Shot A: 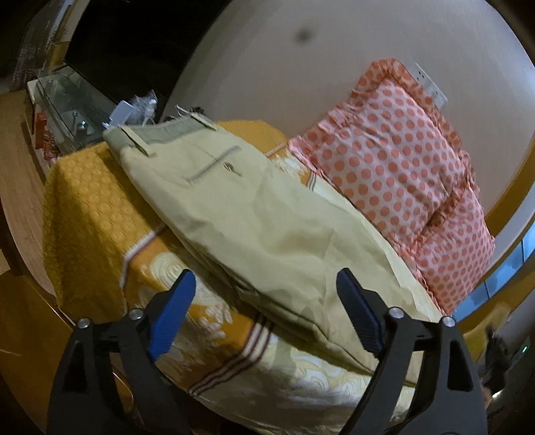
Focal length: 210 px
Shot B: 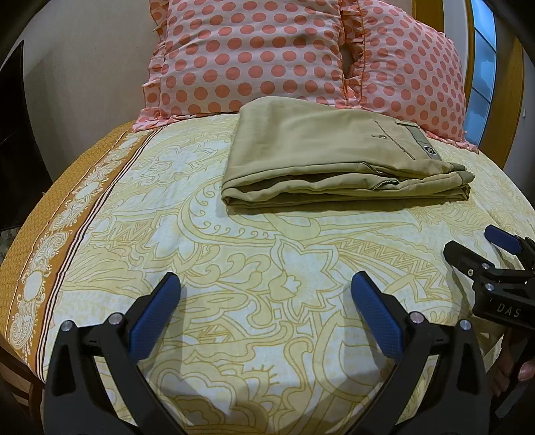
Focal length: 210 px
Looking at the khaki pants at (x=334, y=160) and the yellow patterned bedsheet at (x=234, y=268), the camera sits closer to the yellow patterned bedsheet.
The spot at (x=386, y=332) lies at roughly 2.6 in from the camera.
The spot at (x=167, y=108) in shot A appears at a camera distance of 25.4 in.
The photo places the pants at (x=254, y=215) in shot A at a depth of 7.4 in.
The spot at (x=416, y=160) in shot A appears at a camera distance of 17.8 in.
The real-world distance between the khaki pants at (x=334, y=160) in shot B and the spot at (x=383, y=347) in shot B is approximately 5.4 in.
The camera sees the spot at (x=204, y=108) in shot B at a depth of 14.3 in.
